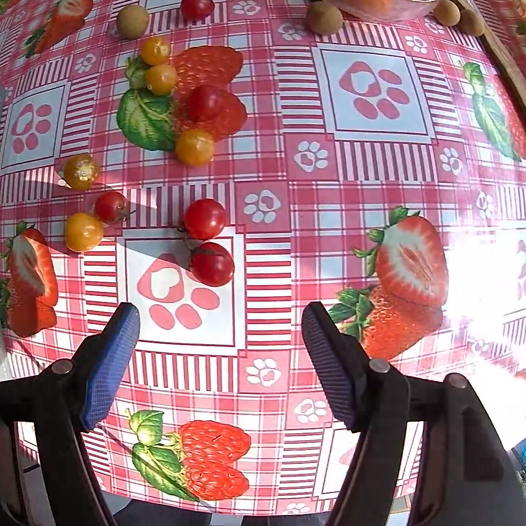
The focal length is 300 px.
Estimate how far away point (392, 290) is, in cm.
14.7
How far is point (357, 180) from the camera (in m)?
0.155
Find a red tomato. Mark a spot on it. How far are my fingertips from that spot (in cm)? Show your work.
Where the fingertips would meet: pixel (221, 313), depth: about 12.9 cm
Red tomato: pixel (204, 219), depth: about 15.0 cm
Ahead = object depth - fingertip depth = 15.0 - 12.9 = 2.1 cm
Right of the fingertips: about -0.9 cm
Down from the fingertips: about -4.3 cm
Straight-line distance = sqrt(ahead^2 + right^2 + down^2) = sqrt(2.1^2 + (-0.9)^2 + (-4.3)^2) = 4.9 cm
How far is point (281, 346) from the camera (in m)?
0.156
